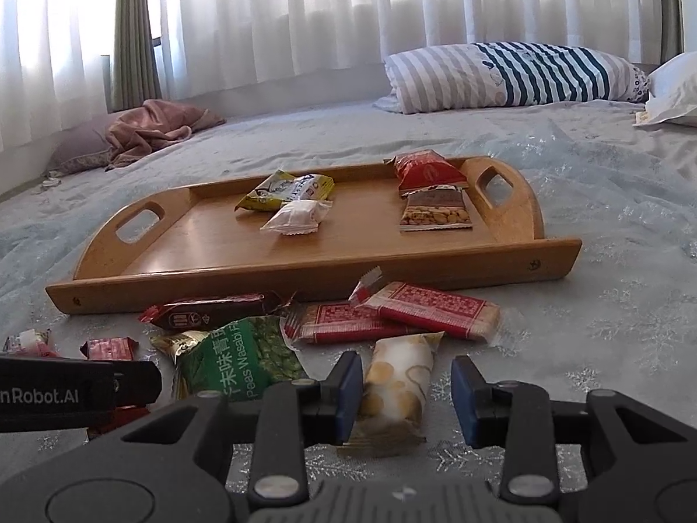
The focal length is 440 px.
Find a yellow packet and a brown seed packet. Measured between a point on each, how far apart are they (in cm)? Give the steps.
Yellow packet: pixel (279, 189), depth ≈ 42.1 cm
Brown seed packet: pixel (434, 207), depth ≈ 34.4 cm
Gap across the image ≈ 15.2 cm
Depth gap = 42.1 - 34.4 = 7.7 cm
Total distance = √(gap across the image² + depth gap²) = √(15.2² + 7.7²) = 17.0 cm
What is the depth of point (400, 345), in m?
0.151
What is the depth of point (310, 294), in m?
0.251
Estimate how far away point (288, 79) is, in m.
1.638
